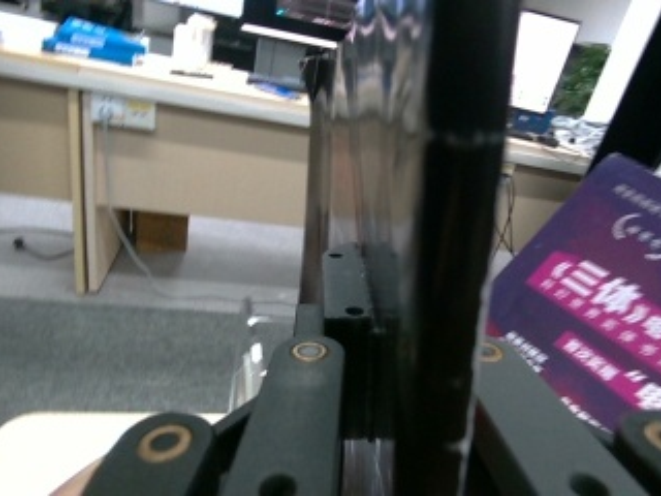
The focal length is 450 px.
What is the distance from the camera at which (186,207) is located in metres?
1.449

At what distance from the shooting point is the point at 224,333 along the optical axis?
4.874ft

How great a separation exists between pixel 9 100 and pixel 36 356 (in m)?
0.704

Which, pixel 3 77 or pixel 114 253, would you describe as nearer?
pixel 3 77

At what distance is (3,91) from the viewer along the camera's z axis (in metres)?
1.197

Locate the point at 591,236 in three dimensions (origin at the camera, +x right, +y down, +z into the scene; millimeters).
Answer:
(138, -6, 235)

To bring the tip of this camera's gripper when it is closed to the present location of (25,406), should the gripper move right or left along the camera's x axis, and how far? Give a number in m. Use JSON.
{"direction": "left", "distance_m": 0.753}

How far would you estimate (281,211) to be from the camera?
4.946 feet

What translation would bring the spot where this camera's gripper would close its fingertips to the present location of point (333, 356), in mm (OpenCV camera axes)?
(-9, 10, -41)

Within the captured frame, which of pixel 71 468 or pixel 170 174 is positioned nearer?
pixel 71 468

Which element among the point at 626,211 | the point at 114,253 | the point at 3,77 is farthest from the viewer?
the point at 114,253

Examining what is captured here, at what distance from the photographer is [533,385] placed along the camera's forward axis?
6.5 centimetres

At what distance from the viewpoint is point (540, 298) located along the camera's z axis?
246mm

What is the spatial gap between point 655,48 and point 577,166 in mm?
465

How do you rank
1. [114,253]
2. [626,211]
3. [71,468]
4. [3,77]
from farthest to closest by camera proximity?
[114,253] → [3,77] → [71,468] → [626,211]

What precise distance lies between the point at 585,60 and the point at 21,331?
449.1cm

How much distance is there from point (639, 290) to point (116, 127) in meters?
1.387

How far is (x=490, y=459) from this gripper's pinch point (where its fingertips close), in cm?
6.0

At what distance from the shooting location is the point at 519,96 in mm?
1761

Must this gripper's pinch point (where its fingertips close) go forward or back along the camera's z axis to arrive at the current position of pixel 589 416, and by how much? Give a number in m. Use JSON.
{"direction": "forward", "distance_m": 0.092}

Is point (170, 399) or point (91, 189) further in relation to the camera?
point (91, 189)

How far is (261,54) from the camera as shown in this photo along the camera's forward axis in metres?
3.748

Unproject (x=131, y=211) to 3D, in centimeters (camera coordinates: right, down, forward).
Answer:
(-79.2, -14.3, 177.8)

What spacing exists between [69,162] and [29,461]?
124.7 centimetres

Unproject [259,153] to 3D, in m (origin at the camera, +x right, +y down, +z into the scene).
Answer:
(-0.221, -0.292, 1.397)

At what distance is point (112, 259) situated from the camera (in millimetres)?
1662

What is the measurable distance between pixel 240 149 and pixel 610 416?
1307 mm
